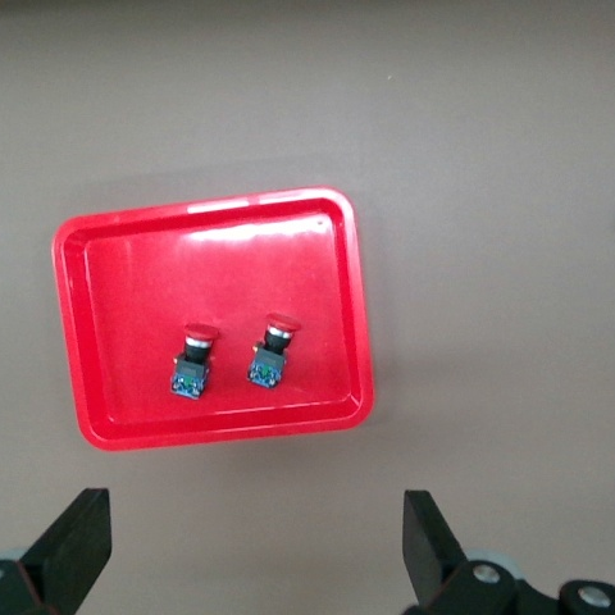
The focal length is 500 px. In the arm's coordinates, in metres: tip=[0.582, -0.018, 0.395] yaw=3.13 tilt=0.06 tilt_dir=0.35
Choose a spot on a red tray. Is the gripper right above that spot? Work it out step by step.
Red tray: at (311, 244)
Spot straight below the gripper: (300, 329)
Offset right in the picture ~ 0.014 m
Offset up in the picture ~ 0.095 m
Picture right, in the arm's axes = (cos(yaw), sin(yaw)) = (cos(3.13), sin(3.13)) = (-1.000, 0.012)
Picture up, in the arm's axes = (-sin(yaw), cos(yaw)) = (-0.012, -1.000)
Move = offset right * picture right + offset up * picture up = 0.014 * (-1.000, 0.012) + 0.095 * (-0.012, -1.000) = (-0.015, -0.095) m
Target = tip + move = (0.582, -0.018) + (-0.015, -0.095) = (0.567, -0.113) m
Length of the move = sqrt((-0.015)**2 + (-0.095)**2) = 0.096 m
Lined up (within 0.02 m)? 0.096 >= 0.02, so no
